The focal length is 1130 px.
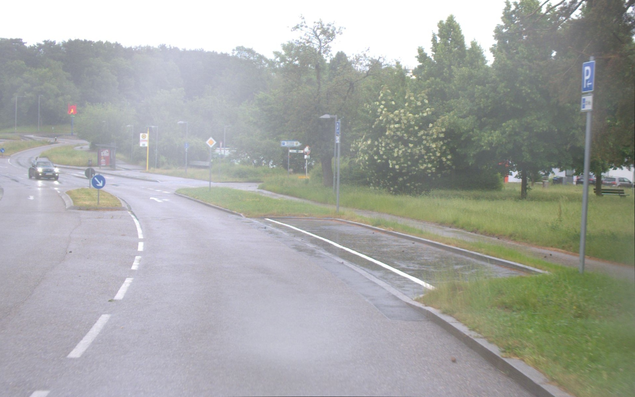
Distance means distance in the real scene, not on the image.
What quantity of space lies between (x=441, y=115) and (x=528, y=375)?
1693 inches

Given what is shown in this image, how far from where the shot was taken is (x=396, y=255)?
2162cm

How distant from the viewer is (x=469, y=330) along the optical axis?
10.8 meters

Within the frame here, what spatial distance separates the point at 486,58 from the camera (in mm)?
60124

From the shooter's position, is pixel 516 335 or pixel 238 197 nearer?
pixel 516 335

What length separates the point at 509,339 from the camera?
9.68 meters

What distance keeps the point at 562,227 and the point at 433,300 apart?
1669 centimetres

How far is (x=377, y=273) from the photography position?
1761 centimetres

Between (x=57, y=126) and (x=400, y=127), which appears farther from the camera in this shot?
(x=400, y=127)

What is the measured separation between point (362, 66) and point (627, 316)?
1875 inches

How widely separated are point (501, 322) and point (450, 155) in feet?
130

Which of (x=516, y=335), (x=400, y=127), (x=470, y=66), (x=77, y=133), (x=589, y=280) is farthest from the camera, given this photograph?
(x=470, y=66)

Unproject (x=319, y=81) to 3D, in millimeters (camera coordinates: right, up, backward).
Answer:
(234, 6011, -60674)

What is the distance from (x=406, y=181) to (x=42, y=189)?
16.2m

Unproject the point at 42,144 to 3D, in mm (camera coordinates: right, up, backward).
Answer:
(-11048, 2018, -45837)

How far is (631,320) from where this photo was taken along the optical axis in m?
11.5

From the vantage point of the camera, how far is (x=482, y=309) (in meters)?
12.0

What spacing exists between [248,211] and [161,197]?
1773 cm

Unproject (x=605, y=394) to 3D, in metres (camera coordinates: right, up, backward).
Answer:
(1.88, -1.29, -7.35)

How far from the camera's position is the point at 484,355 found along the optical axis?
9.70 metres

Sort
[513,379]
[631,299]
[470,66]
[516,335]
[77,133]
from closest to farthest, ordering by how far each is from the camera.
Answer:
[513,379] < [516,335] < [631,299] < [77,133] < [470,66]

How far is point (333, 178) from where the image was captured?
63.5m

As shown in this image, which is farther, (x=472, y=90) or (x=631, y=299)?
(x=472, y=90)
